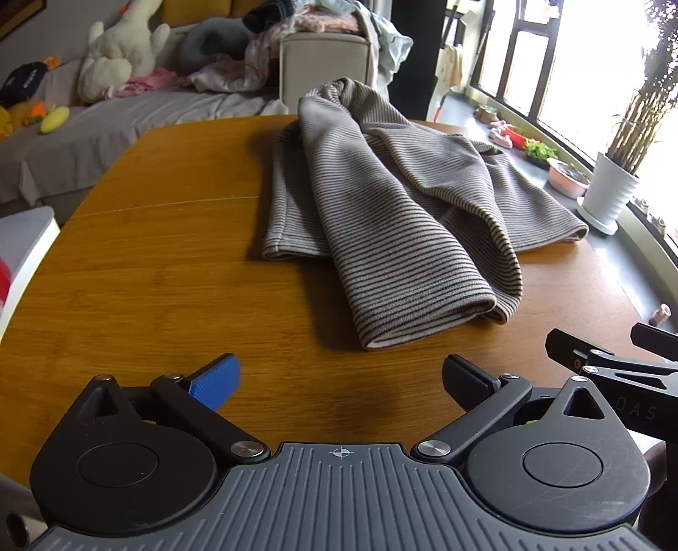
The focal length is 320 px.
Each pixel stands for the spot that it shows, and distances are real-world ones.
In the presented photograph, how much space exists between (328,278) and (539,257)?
203 millimetres

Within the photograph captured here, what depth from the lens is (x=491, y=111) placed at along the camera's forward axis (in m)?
2.580

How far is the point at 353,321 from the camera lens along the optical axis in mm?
193

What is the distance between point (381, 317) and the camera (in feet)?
0.558

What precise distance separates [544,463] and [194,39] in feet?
5.074

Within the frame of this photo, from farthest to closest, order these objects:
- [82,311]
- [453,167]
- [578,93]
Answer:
1. [578,93]
2. [453,167]
3. [82,311]

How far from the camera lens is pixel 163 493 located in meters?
0.042

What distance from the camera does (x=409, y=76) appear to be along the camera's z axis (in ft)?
3.779

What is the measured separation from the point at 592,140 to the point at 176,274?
2.744 m

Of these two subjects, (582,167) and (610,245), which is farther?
(582,167)

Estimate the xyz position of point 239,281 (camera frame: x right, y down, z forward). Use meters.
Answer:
(-0.068, 0.001, 0.210)

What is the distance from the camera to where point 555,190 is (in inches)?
66.15

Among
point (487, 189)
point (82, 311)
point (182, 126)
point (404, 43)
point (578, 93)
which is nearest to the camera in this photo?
point (82, 311)

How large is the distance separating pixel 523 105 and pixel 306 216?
3.347 metres

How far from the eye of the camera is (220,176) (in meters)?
0.312

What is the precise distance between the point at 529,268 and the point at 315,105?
0.300 m

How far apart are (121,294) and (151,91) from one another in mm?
1196

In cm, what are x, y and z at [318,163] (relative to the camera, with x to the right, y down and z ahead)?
(-1.8, -10.4, 27.1)

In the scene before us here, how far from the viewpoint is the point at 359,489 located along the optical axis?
50mm

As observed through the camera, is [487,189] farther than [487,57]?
No

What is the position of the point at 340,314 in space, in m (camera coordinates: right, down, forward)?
(0.001, 0.021, 0.197)

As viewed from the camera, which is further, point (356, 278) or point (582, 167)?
point (582, 167)

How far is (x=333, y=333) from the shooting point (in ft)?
0.611
